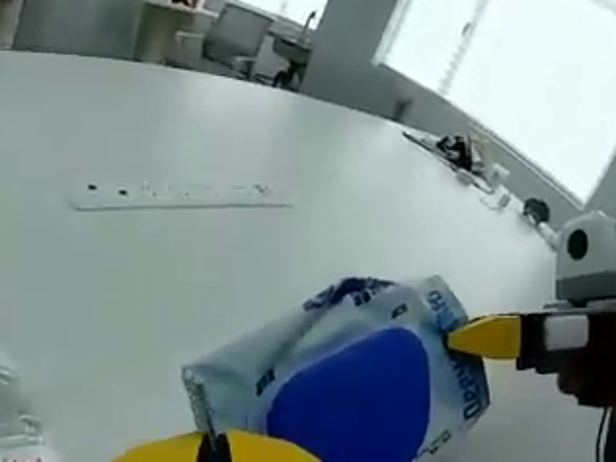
depth of the point at <291, 322>
6.9 inches
Depth to the point at <336, 149>, please.
35.0 inches
The point at <80, 32> closer than 20 inches to the lens?
no
What is the distance between the camera and the point at <110, 205>?
14.8 inches
The point at <505, 314>: less than 6.9 inches from camera?
no
Do you think the point at <457, 375> or the point at <408, 186> is closer to the camera?
the point at <457, 375>
Calculate the distance from the point at <505, 314> to the point at <457, 375>.
2.0 inches
